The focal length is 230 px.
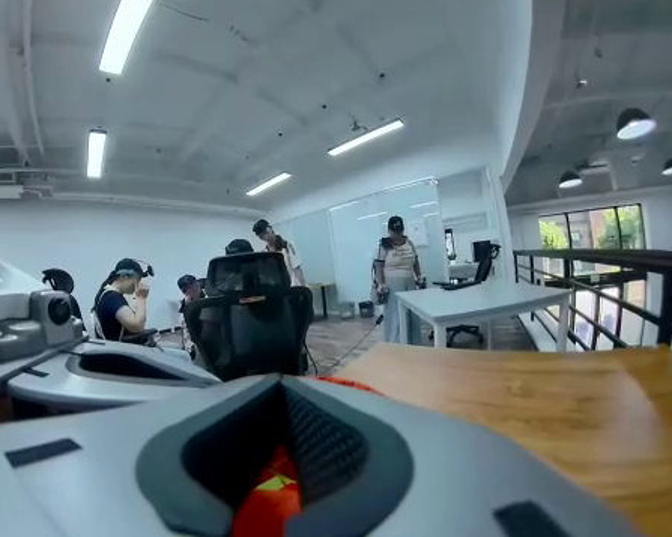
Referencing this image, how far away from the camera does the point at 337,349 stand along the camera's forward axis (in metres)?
2.898

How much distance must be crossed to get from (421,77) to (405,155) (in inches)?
52.93

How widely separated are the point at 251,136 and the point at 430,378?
4.456 m

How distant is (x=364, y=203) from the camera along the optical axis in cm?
438.3

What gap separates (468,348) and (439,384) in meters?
2.258

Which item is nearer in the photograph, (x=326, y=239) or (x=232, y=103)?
(x=232, y=103)

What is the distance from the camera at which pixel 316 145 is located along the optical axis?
14.201 ft

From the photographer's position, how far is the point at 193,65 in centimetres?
185.2

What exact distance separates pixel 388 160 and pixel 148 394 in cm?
458.2

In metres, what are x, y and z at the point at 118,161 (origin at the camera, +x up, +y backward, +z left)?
(2.168, -2.909, 4.121)

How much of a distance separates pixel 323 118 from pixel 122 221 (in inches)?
169.79

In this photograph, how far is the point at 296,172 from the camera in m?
5.106

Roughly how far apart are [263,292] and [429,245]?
356.2 centimetres

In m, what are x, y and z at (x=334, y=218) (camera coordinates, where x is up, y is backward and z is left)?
(1.040, -4.748, 0.015)

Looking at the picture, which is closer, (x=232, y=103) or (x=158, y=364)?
(x=158, y=364)

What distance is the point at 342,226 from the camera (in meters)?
4.671

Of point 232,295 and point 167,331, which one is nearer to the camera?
point 232,295

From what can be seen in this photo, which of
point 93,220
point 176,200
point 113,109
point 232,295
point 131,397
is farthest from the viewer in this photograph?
point 176,200

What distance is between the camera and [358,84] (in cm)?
287.7

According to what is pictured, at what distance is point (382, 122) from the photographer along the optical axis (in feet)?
12.416

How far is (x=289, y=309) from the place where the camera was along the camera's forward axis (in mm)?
896

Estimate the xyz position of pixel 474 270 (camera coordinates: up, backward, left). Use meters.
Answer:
(-0.026, -3.937, -2.487)

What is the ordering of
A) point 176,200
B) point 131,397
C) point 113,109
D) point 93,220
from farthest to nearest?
1. point 176,200
2. point 93,220
3. point 113,109
4. point 131,397
